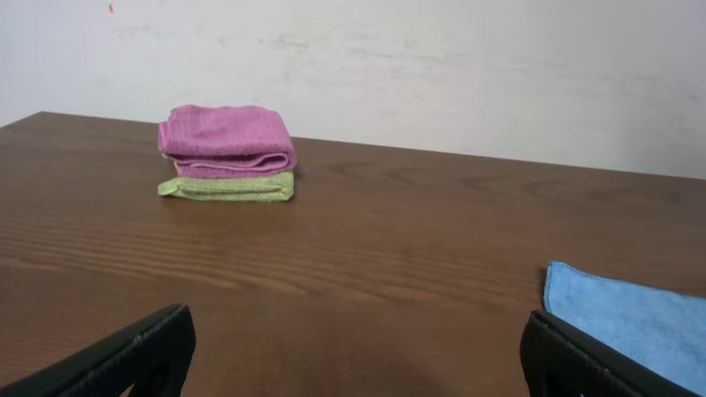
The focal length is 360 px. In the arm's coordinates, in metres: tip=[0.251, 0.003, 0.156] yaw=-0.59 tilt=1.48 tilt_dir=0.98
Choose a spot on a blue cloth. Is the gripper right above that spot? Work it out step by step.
Blue cloth: pixel (645, 320)
Spot straight below the gripper: below the image
Offset right in the image: about 0.291 m
Offset up in the image: about 0.164 m
Image right, in the arm's axes = (cos(yaw), sin(yaw)) = (cos(-0.59), sin(-0.59)) = (0.831, -0.556)
Image up, in the arm's axes = (-sin(yaw), cos(yaw)) = (0.556, 0.831)
Move = offset right * image right + offset up * image up = 0.291 * (0.831, -0.556) + 0.164 * (0.556, 0.831) = (0.333, -0.026) m
New position = tip + move = (0.251, 0.003) + (0.333, -0.026) = (0.584, -0.023) m
Length of the move = sqrt(0.333^2 + (-0.026)^2) = 0.334 m
Lined up (within 0.02 m)? 0.334 >= 0.02, so no
